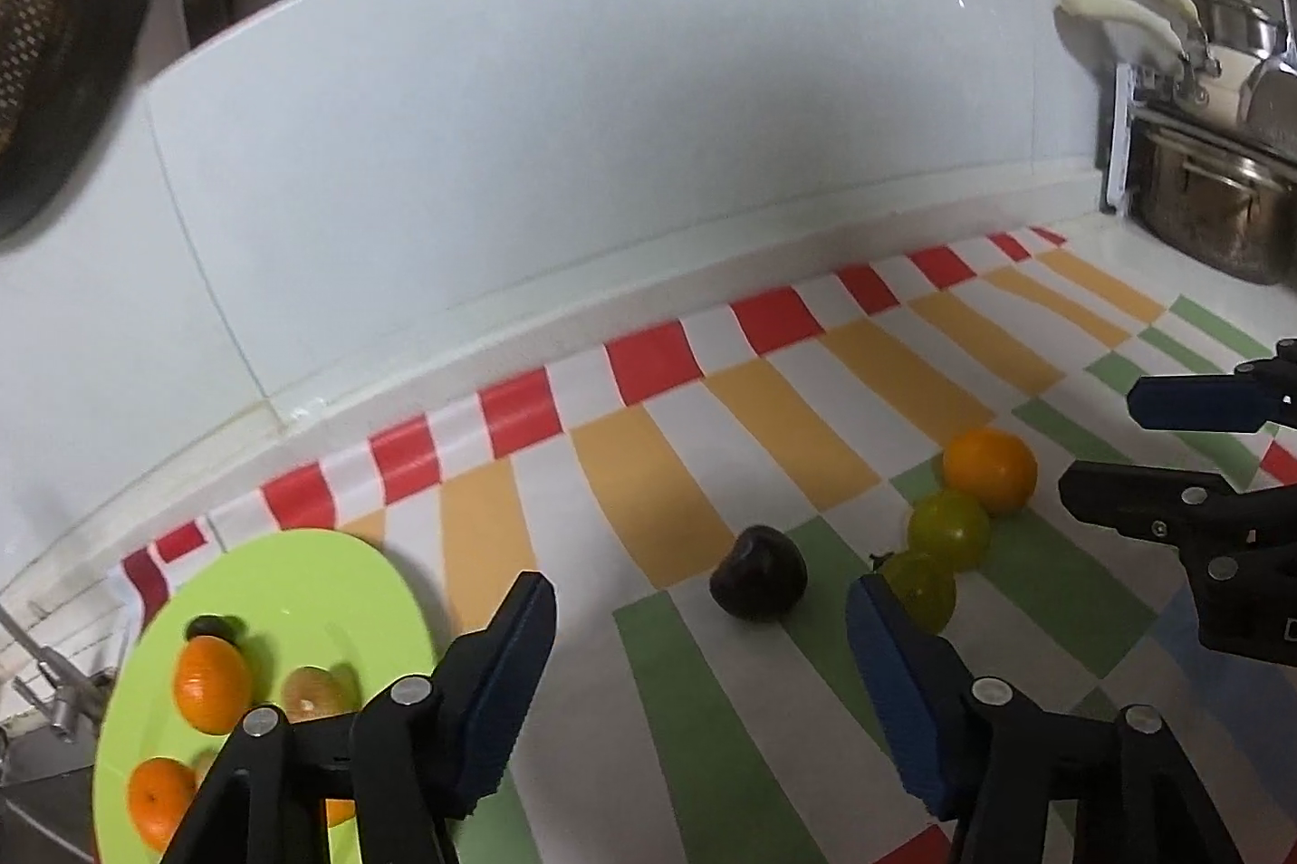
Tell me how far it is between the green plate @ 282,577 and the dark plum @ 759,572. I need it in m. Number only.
0.210
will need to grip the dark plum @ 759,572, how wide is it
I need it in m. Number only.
0.028
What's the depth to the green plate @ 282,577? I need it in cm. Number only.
19.4
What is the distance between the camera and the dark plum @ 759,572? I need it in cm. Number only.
16.4
